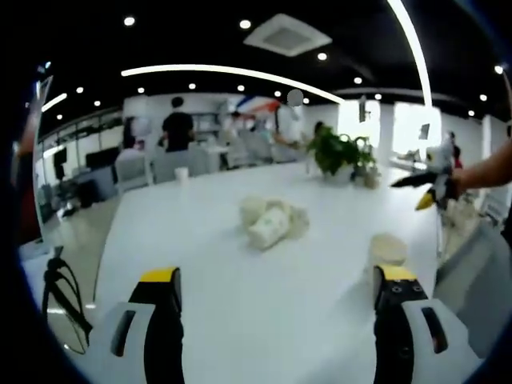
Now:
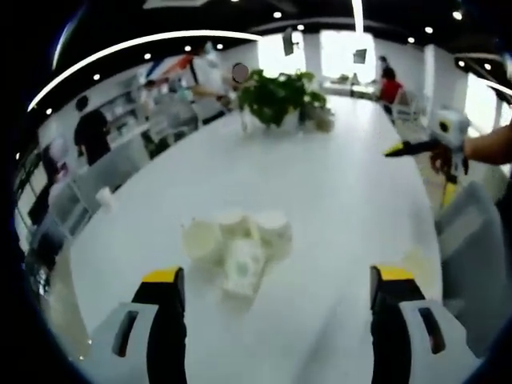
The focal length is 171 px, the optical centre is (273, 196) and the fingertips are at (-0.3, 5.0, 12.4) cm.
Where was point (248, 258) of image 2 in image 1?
[275, 219]
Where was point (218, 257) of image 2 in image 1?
[254, 219]
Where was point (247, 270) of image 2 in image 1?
[272, 224]
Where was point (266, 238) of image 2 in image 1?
[292, 215]
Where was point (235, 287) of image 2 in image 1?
[259, 230]
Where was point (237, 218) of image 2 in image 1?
[279, 199]
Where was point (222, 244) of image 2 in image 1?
[262, 211]
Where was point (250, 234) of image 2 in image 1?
[283, 209]
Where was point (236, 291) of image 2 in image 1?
[259, 233]
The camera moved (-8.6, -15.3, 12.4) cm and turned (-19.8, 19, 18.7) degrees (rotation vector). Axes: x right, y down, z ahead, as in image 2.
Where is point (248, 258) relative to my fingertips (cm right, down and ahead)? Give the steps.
In image 1: (275, 219)
Lens distortion: small
Corrected for the turn = (275, 219) rotated by (19.8, -19, -18.7) degrees = (214, 167)
Parallax in y = 167 − 258 = -91 px
Pixels from centre = 167 − 196 = -29 px
Depth = (focal length × move down − pixels from centre × move ahead) ÷ parallax = (171 × (-15.3) − (-29) × 12.4) ÷ (-91) = (-2616.3 − (-359.6)) ÷ (-91) = -2256.7 ÷ (-91) = 24.8 cm
Right of the camera ≈ -3.8 cm
Down from the camera ≈ 9.6 cm
From the fingertips = (right, down, depth) − fingertips = (-3.8, 9.6, 24.8) − (-0.3, 5.0, 12.4) = (-3.5, 4.6, 12.4) cm
Between the fingers? no
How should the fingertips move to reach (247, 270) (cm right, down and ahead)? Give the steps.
In image 1: (272, 224)
Lens distortion: small
Corrected for the turn = (272, 224) rotated by (19.8, -19, -18.7) degrees = (213, 173)
Parallax in y = 173 − 270 = -97 px
Pixels from centre = 173 − 196 = -23 px
Depth = (focal length × move down − pixels from centre × move ahead) ÷ parallax = (171 × (-15.3) − (-23) × 12.4) ÷ (-97) = (-2616.3 − (-285.2)) ÷ (-97) = -2331.1 ÷ (-97) = 24.0 cm
Right of the camera ≈ -4.0 cm
Down from the camera ≈ 11.4 cm
From the fingertips = (right, down, depth) − fingertips = (-4.0, 11.4, 24.0) − (-0.3, 5.0, 12.4) = (-3.7, 6.4, 11.6) cm
Between the fingers? no
